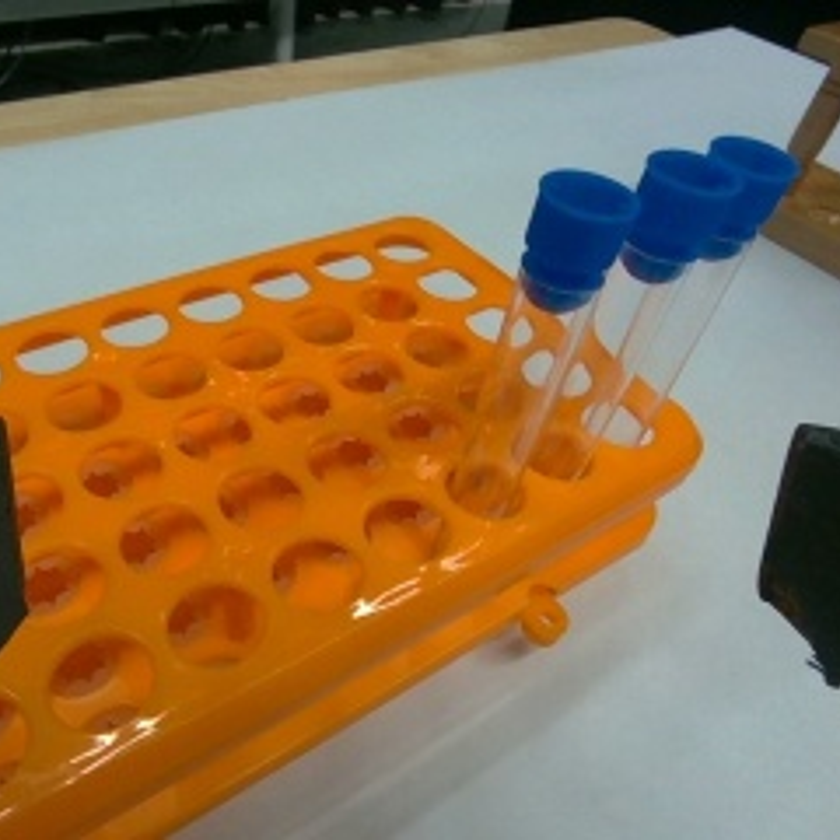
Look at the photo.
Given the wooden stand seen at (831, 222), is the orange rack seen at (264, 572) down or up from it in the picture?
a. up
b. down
b
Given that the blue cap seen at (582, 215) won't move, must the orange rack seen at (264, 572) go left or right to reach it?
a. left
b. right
b
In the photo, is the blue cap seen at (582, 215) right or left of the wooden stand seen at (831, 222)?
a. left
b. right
a
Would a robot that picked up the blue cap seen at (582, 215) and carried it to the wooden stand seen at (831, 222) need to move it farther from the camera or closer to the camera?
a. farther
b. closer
a
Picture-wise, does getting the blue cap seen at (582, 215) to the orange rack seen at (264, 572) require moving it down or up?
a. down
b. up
a
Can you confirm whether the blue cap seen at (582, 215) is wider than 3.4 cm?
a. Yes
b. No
b
